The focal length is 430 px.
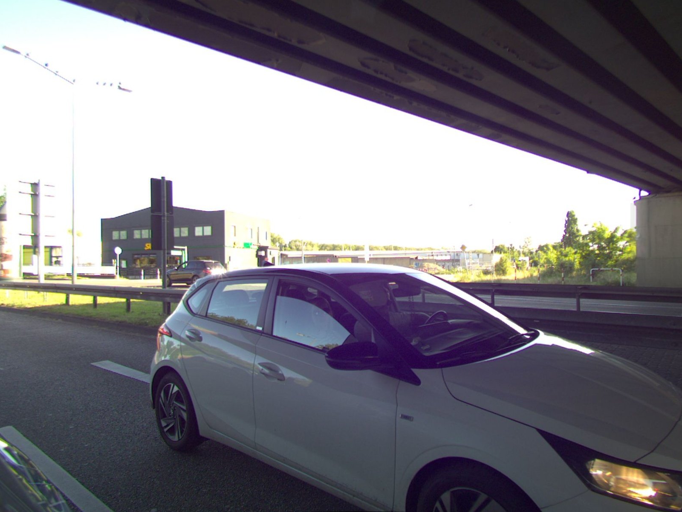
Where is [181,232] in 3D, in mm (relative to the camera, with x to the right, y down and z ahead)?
(-18516, -2651, 50469)

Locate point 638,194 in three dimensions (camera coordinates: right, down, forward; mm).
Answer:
(15379, -3081, 21294)

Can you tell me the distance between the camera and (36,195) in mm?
21708

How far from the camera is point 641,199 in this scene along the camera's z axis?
20.8 meters

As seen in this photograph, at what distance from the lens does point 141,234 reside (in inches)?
2061

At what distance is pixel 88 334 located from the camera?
31.0ft

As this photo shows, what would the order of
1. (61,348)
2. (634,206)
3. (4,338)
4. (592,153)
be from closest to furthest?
(61,348)
(4,338)
(592,153)
(634,206)

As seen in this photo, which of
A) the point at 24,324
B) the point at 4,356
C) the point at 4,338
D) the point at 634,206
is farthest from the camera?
the point at 634,206

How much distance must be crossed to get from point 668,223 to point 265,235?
45.6m

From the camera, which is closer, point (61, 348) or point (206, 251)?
point (61, 348)

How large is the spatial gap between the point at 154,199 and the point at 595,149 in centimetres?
1351

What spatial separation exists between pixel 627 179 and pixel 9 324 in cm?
2277

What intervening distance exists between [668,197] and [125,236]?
53835 millimetres

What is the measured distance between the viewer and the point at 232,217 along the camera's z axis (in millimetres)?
49615

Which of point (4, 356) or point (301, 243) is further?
point (301, 243)

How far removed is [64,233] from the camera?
22.7 m

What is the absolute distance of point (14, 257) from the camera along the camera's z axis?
27567 millimetres

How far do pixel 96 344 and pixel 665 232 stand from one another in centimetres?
2371

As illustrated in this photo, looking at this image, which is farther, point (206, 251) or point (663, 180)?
point (206, 251)

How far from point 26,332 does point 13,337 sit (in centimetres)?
50

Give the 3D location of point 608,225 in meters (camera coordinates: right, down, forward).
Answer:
(31.26, -3.41, 48.38)

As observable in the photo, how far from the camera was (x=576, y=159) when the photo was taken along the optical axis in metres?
14.7

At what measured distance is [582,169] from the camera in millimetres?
16087
